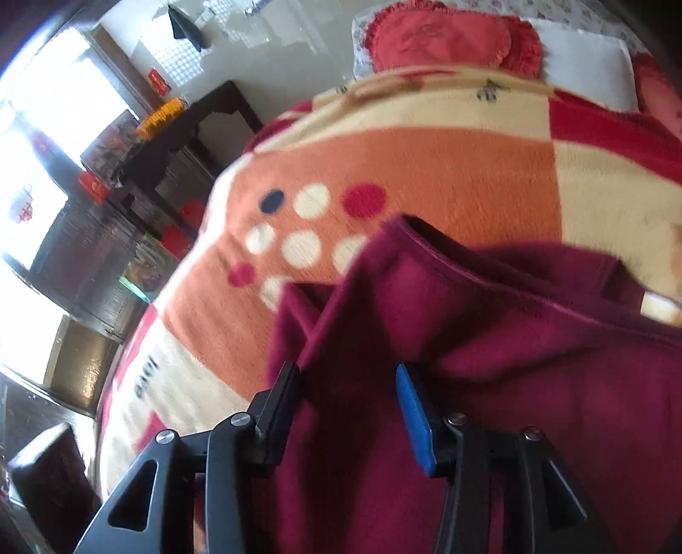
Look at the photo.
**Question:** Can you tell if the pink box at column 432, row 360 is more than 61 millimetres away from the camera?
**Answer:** This photo doesn't show any pink box.

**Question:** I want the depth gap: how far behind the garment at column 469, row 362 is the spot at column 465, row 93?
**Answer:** 59 millimetres farther.

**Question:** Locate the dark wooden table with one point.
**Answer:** column 187, row 127

